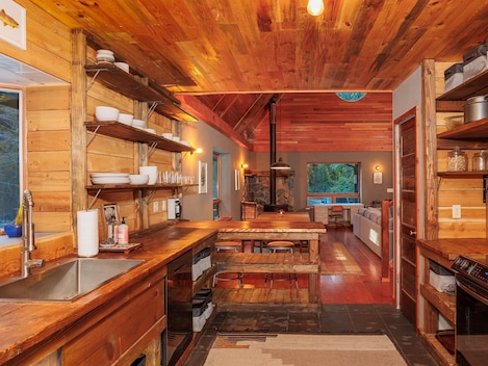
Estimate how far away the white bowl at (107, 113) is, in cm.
221.3
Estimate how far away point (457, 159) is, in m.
2.748
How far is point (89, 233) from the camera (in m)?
2.105
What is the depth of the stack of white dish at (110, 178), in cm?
223.8
